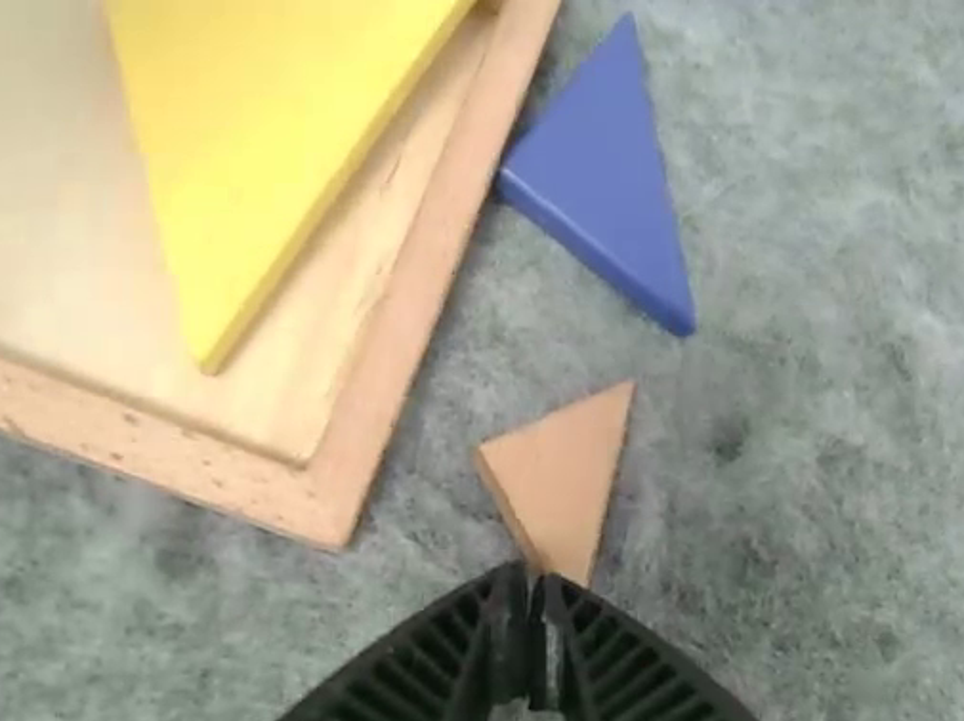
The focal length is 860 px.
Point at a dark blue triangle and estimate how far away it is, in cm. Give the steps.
Location: (607, 182)
Opposite edges: (510, 204), (665, 173)
Span in pixels = √((665 - 510)² + (204 - 173)²) = 158 px
Physical span ≈ 3.2 cm
Depth = focal length × physical span / span in pixels = 860 × 3.2 / 158 = 17.4 cm
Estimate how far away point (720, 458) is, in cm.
17.3
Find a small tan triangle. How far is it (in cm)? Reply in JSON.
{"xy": [564, 477], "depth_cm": 15.6}
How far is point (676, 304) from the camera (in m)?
0.170
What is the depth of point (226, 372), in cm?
14.3
